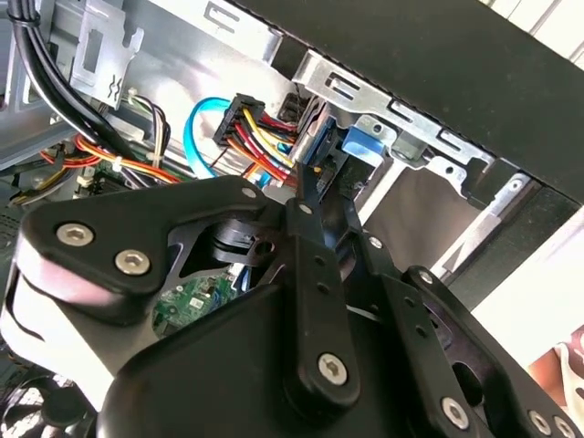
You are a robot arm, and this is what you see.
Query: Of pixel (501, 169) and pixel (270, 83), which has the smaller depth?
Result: pixel (501, 169)
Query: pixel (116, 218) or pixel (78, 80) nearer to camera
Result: pixel (116, 218)
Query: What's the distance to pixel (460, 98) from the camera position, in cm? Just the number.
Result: 12.3
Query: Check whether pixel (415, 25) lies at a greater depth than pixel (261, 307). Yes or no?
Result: yes
